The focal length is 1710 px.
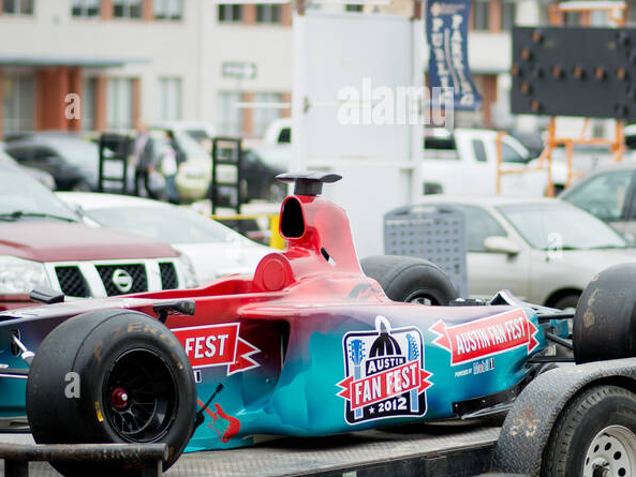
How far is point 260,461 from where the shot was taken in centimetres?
716

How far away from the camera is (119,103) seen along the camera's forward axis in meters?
61.8

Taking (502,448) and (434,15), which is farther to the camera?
(434,15)

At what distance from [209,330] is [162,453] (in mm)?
1276

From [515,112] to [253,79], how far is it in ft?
128

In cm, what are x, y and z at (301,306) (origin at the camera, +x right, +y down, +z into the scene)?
(-7, 30, 768)

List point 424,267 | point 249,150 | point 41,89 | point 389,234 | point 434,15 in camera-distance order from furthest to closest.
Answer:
point 41,89 > point 249,150 > point 434,15 > point 389,234 > point 424,267

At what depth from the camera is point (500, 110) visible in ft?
228

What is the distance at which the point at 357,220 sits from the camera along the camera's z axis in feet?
60.1

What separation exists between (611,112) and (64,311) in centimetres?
1758

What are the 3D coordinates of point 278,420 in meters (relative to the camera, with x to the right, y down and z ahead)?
(-0.17, 0.80, 7.62)

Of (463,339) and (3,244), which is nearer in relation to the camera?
(463,339)

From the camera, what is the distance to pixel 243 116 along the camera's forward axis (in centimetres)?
6442

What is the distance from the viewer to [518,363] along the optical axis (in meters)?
8.67

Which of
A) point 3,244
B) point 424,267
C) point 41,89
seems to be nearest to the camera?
point 424,267

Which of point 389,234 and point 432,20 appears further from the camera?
point 432,20

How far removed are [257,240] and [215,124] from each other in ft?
142

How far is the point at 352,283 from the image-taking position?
8098mm

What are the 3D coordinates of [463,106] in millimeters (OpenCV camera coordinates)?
(1926, -1741, 22551)

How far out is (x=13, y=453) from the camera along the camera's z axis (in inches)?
248

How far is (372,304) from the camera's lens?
7.91 metres

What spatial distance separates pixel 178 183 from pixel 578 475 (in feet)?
89.4

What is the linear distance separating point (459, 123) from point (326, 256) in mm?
48111
